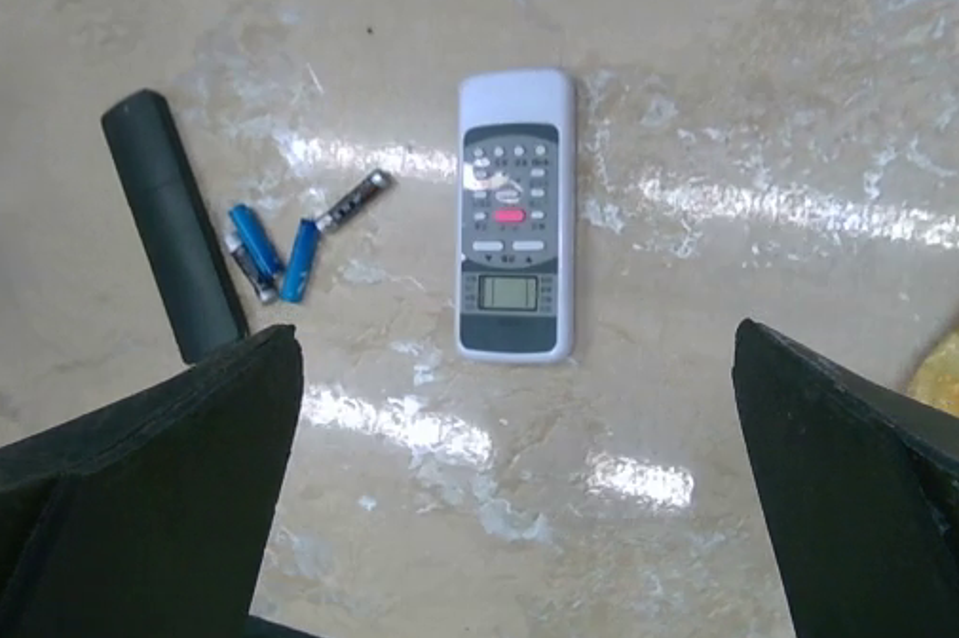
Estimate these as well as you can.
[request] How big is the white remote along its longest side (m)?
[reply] Approximately 0.130 meters.
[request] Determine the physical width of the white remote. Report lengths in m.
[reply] Approximately 0.053 meters.
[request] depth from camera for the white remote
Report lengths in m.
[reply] Approximately 0.337 meters.
